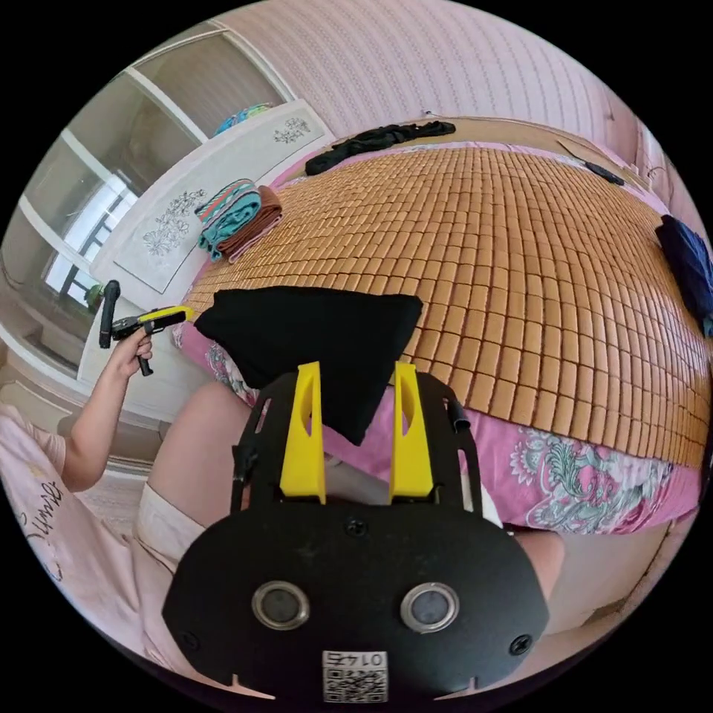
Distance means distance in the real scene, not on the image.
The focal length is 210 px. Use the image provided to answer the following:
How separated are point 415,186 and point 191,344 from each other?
768 millimetres

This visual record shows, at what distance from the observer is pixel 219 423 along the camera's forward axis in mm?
308

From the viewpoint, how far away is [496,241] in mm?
242

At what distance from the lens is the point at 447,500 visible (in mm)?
53

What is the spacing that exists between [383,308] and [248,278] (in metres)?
0.416

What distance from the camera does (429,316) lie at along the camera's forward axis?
24.1 centimetres

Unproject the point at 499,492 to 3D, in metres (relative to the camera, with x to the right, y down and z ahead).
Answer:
(0.134, 0.122, 0.149)

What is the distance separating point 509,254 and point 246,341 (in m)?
0.450

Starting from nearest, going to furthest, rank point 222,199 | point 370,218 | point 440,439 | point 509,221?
point 440,439, point 509,221, point 370,218, point 222,199

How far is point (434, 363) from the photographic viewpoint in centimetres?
21.6

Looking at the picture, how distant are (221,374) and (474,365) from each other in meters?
0.459

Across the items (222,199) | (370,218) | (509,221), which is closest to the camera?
(509,221)

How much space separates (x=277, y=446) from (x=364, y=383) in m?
0.169

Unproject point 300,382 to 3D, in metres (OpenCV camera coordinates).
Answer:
(-0.028, 0.009, 0.099)

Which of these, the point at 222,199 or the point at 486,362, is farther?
the point at 222,199

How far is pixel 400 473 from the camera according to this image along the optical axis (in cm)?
6.3

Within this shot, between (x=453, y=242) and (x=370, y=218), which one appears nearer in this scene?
(x=453, y=242)

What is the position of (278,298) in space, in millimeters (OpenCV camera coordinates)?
(-149, -121, 359)

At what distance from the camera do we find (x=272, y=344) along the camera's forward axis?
1.031ft

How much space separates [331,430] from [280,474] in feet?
0.634

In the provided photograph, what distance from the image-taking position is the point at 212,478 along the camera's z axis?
0.241 m

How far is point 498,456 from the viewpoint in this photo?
6.23 inches

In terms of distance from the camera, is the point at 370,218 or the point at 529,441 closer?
the point at 529,441
